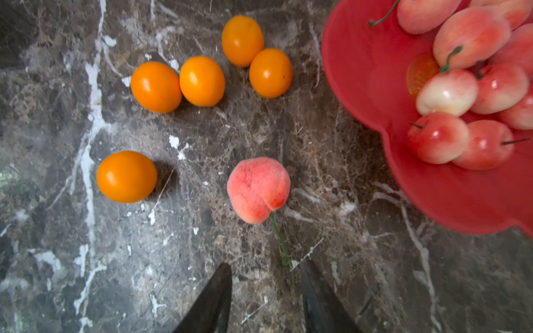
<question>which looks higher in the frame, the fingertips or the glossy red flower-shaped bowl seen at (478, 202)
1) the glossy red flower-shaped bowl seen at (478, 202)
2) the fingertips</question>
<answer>1) the glossy red flower-shaped bowl seen at (478, 202)</answer>
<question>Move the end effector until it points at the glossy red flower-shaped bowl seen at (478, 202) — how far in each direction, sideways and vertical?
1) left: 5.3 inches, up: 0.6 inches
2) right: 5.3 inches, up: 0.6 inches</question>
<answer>2) right: 5.3 inches, up: 0.6 inches</answer>
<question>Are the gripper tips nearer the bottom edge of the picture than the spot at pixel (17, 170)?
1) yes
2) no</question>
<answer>1) yes</answer>
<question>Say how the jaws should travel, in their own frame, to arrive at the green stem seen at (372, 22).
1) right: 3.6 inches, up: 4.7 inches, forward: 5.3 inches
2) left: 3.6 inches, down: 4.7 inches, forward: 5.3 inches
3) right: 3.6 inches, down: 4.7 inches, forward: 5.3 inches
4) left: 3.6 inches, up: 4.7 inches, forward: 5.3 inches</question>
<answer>1) right: 3.6 inches, up: 4.7 inches, forward: 5.3 inches</answer>
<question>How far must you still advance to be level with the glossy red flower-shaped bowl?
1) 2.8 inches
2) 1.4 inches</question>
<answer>2) 1.4 inches</answer>
